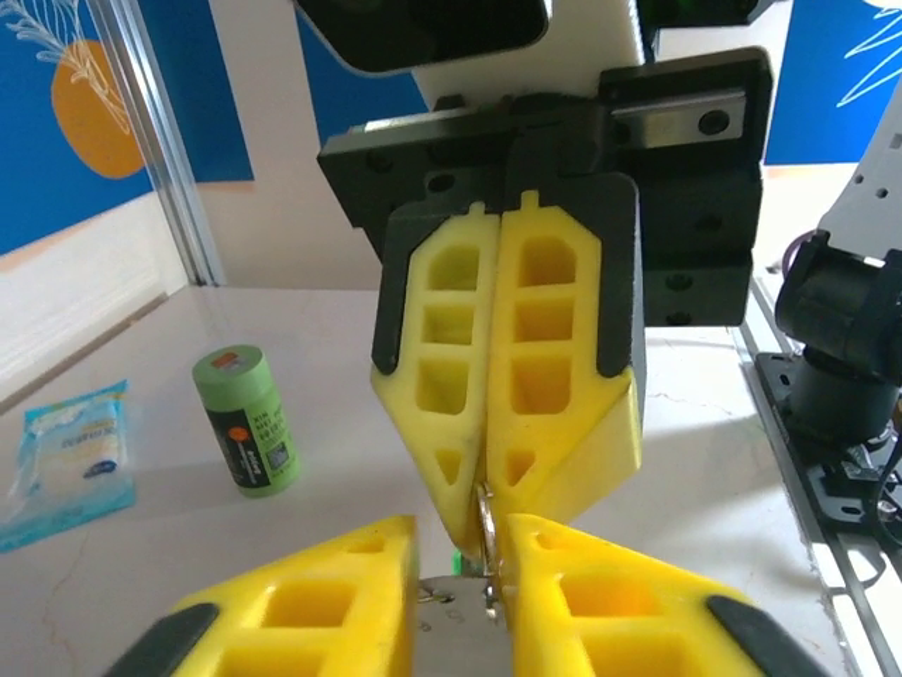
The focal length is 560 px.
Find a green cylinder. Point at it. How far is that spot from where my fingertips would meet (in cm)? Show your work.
Where the fingertips would meet: pixel (461, 544), depth: about 9.4 cm
Green cylinder: pixel (233, 380), depth: about 36.9 cm
Forward = object depth - fingertip depth = 36.9 - 9.4 = 27.5 cm
Right of the fingertips: about -14.8 cm
Down from the fingertips: about -0.7 cm
Straight-line distance = sqrt(forward^2 + right^2 + down^2) = sqrt(27.5^2 + (-14.8)^2 + (-0.7)^2) = 31.2 cm
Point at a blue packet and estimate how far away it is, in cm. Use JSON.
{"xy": [73, 476], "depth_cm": 44.1}
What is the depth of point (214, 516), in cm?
40.6
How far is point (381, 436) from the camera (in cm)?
46.9
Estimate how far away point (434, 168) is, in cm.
13.1
